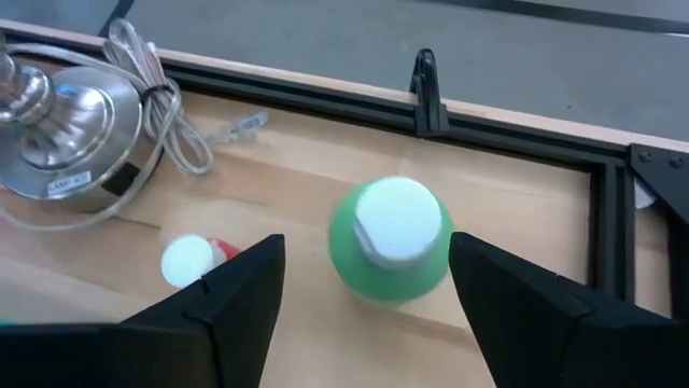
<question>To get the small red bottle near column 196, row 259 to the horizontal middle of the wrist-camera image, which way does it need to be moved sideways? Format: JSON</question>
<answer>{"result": "right"}</answer>
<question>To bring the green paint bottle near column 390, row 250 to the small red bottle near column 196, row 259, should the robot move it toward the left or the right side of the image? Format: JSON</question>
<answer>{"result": "left"}</answer>
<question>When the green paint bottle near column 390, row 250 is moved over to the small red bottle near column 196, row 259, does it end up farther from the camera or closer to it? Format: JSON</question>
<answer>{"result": "farther"}</answer>
